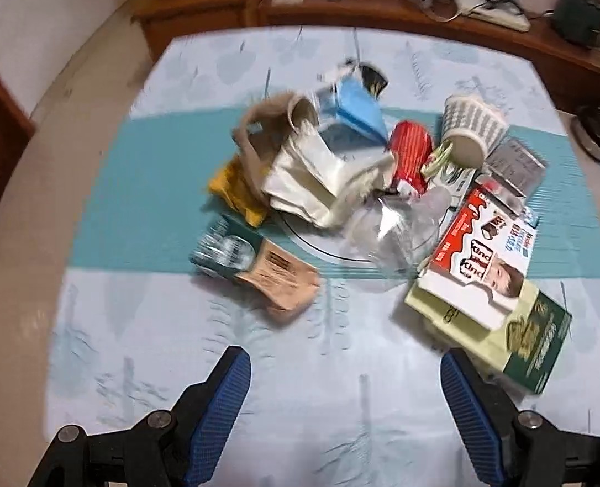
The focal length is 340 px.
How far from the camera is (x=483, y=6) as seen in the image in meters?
1.090

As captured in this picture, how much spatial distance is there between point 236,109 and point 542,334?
44.2 centimetres

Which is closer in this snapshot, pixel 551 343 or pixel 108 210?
pixel 551 343

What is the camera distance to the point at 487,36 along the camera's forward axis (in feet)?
3.459

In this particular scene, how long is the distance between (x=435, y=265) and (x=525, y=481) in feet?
0.746

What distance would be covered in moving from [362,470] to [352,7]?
58.43 inches

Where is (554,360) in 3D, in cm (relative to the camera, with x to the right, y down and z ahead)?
(22.4, 10.4, 22.6)

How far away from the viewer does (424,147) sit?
1.107 feet

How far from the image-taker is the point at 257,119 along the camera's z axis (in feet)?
0.939

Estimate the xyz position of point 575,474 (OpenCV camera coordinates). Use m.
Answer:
(0.073, 0.064, 0.052)

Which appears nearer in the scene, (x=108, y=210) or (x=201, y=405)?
(x=201, y=405)

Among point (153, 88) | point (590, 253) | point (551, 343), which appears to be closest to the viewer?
point (551, 343)

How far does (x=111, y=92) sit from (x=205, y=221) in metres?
1.845

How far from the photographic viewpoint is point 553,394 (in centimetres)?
23.8

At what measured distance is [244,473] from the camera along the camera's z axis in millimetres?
242

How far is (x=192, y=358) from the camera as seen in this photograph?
29.0cm

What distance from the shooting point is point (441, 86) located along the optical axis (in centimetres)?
43.2

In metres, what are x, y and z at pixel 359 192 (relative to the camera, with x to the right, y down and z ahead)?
(0.052, -0.046, 0.299)

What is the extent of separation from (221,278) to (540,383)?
0.311 metres

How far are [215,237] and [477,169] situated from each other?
0.950ft

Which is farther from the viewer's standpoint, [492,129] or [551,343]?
[492,129]

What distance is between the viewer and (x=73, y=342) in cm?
30.4

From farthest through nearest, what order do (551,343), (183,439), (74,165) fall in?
1. (74,165)
2. (551,343)
3. (183,439)
